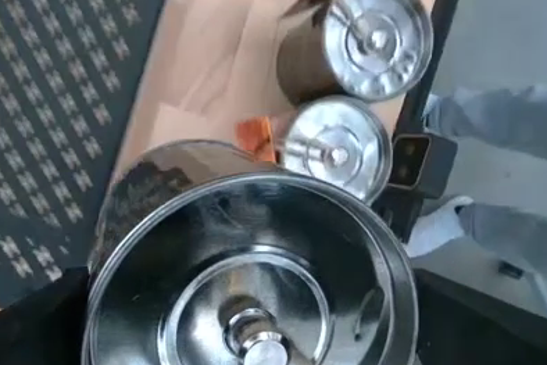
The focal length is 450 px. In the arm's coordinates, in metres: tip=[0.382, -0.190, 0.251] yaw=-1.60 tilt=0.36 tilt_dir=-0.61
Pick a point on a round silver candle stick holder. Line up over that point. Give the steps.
Round silver candle stick holder: at (250, 307)
Going straight down, the gripper lands at: (254, 293)
Offset right in the picture: about -0.004 m
Offset up in the picture: about -0.001 m
Picture right, in the arm's axes = (cos(yaw), sin(yaw)) = (cos(-1.60), sin(-1.60)) = (-0.029, -1.000)
Picture up, in the arm's axes = (-sin(yaw), cos(yaw)) = (1.000, -0.029)
Move = offset right * picture right + offset up * picture up = -0.004 * (-0.029, -1.000) + (-0.001) * (1.000, -0.029) = (-0.001, 0.004) m
Goal = tip + move = (0.382, -0.190) + (-0.001, 0.004) = (0.381, -0.186) m
Length of the move = sqrt((-0.001)^2 + 0.004^2) = 0.004 m
Lined up before the move (within 0.02 m)? 0.004 < 0.02, so yes
